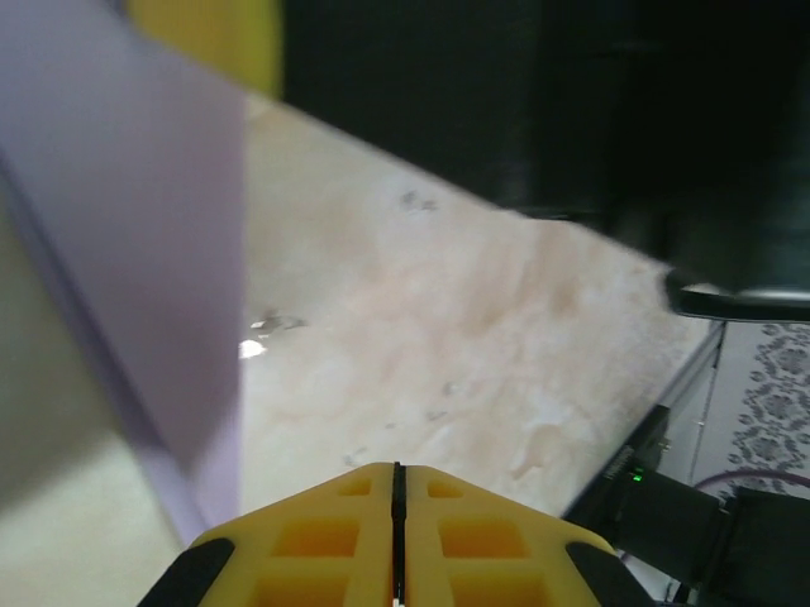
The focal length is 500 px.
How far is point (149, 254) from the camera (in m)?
0.09
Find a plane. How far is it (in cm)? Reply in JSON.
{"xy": [139, 226], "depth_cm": 9.1}
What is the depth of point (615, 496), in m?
0.34
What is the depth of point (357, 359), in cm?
14.2
